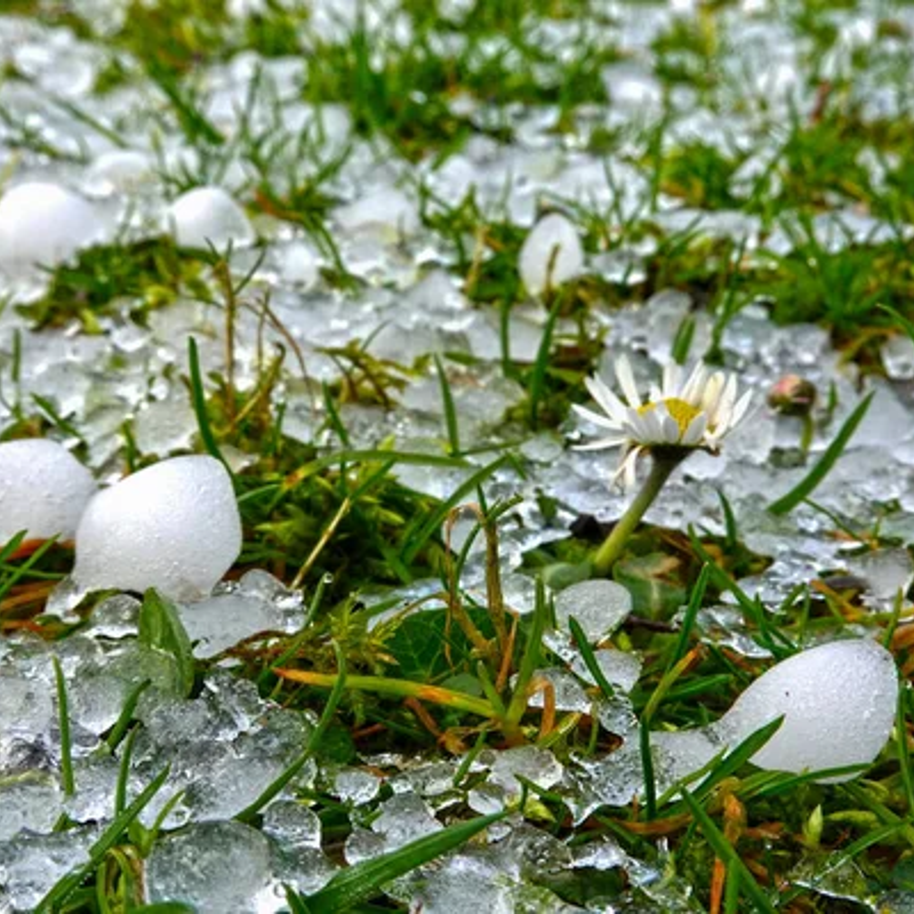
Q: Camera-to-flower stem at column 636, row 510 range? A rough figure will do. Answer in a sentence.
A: The flower stem at column 636, row 510 has a depth from the camera of 22 cm.
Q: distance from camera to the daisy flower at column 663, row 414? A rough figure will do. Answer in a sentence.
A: The camera sees the daisy flower at column 663, row 414 at a depth of 21 cm.
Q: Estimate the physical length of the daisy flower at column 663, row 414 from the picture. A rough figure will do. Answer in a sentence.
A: The true length of the daisy flower at column 663, row 414, not its pixel size, is 2 cm.
